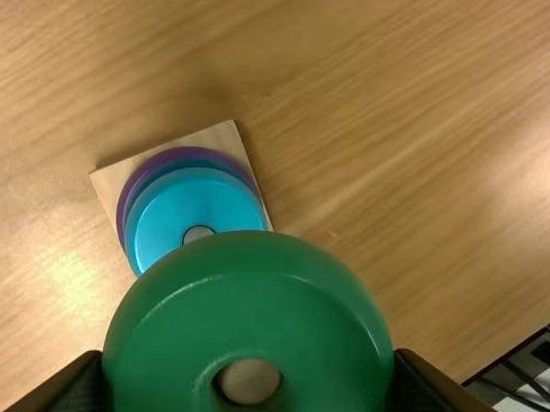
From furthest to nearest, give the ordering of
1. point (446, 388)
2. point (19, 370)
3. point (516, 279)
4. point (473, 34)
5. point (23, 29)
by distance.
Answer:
point (516, 279)
point (473, 34)
point (19, 370)
point (23, 29)
point (446, 388)

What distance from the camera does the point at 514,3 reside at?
0.296 metres

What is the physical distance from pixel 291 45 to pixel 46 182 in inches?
6.32

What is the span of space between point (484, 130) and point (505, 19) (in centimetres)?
7.0

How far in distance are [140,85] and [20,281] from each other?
0.133 meters

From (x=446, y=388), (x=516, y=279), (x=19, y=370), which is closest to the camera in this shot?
(x=446, y=388)

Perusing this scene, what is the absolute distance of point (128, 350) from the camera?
0.243 ft

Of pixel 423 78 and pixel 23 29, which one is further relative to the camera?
pixel 423 78

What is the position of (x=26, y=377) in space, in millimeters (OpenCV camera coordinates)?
(-153, 106, 257)

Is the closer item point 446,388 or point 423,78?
point 446,388

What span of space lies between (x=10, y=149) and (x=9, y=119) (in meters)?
0.016

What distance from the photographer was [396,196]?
0.300m

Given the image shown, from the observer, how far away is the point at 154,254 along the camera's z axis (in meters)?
0.197

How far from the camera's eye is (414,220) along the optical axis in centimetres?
30.7

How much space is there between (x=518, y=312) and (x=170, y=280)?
1.143ft

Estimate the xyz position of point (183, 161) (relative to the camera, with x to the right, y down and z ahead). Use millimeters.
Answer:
(-44, -21, 210)

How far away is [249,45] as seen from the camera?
257mm

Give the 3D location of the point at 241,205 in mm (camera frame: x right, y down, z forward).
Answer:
(-16, 0, 208)

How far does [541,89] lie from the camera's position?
0.314 metres

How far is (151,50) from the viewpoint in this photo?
24.3cm

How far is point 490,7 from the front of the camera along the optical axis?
292mm

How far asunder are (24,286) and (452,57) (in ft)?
0.979

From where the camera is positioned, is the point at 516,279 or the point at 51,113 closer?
the point at 51,113
